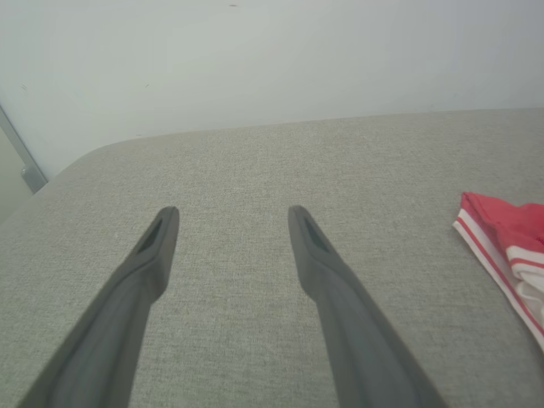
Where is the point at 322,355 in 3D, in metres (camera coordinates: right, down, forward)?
(0.029, 0.087, 0.163)

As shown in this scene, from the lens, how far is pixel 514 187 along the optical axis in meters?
0.25

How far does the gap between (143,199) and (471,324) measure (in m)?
0.29

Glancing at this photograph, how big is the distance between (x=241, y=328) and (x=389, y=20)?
55.3cm

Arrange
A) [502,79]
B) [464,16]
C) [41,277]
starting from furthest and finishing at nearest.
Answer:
1. [502,79]
2. [464,16]
3. [41,277]

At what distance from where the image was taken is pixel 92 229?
0.26 meters

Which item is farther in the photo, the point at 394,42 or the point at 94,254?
the point at 394,42

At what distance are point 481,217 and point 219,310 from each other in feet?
0.64

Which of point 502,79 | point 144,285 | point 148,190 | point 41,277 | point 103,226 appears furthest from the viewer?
point 502,79

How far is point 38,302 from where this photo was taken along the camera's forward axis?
20.2 cm

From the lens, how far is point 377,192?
0.869 feet

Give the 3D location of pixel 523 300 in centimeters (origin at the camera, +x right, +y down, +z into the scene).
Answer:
(15.3, 5.8, 17.7)

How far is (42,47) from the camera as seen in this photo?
1.725ft

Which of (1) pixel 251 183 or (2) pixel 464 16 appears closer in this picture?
(1) pixel 251 183

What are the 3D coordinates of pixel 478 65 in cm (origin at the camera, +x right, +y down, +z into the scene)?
(38.3, -25.7, 52.6)

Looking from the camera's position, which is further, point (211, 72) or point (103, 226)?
point (211, 72)

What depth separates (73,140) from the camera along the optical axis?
0.68 meters

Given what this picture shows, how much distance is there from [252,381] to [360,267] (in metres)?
0.10

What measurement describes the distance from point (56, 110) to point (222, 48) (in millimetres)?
453

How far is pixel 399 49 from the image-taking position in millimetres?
513

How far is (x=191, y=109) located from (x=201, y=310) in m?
0.52

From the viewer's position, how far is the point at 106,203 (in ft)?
0.98

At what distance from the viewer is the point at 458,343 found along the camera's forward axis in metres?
0.17
